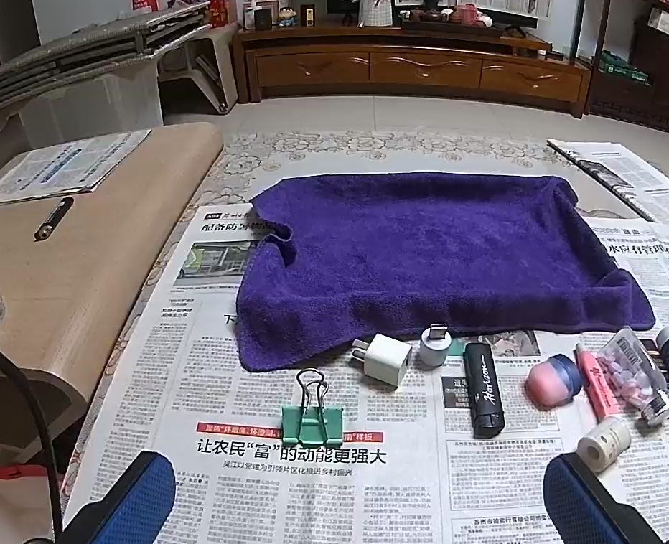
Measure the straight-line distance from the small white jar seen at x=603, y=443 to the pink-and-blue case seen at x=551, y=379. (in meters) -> 0.067 m.
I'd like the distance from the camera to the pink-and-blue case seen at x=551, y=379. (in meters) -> 0.293 m.
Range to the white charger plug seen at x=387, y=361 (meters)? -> 0.308 m.
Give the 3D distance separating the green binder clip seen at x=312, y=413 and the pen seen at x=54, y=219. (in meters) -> 0.391 m.
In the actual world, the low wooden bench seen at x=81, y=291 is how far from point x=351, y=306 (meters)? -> 0.248 m.
